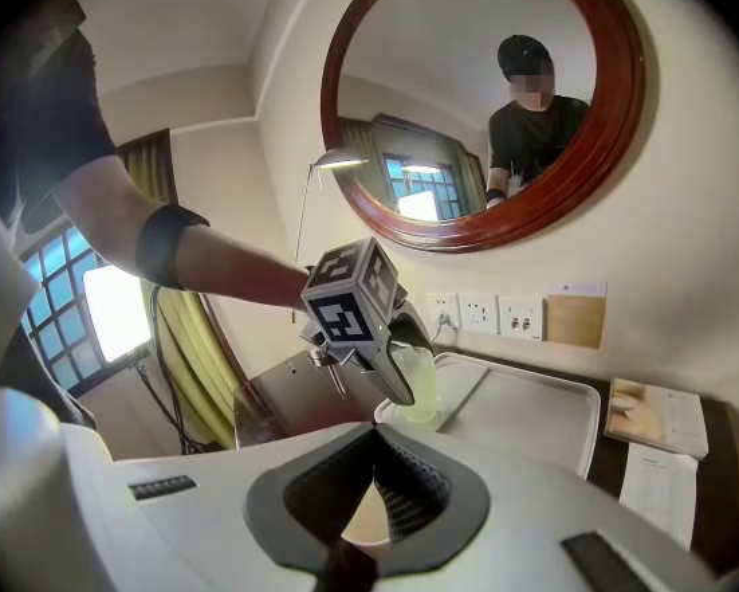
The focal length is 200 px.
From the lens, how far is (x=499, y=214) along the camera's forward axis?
0.30 metres

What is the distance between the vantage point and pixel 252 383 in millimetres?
618

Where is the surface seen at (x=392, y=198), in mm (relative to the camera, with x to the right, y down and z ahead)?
(58, -255, 500)

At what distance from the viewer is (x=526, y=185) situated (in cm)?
25.5

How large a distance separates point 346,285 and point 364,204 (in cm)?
49.3

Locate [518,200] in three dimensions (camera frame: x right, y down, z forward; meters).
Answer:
(0.239, -0.161, 0.271)

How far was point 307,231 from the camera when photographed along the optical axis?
3.274ft

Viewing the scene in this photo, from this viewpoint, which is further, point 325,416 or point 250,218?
point 250,218

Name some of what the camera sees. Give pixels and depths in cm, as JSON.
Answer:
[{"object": "white tray", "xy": [533, 422], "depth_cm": 20.7}]

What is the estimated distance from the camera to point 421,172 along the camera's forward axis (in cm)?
40.8

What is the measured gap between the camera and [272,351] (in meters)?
1.20

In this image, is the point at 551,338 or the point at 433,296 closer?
the point at 551,338

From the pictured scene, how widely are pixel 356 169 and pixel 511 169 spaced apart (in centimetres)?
44.0

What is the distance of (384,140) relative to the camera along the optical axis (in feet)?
1.47

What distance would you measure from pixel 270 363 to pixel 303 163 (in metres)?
1.15

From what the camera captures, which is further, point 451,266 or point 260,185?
point 260,185

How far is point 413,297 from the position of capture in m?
0.57

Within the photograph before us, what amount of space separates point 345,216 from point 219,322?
961 millimetres
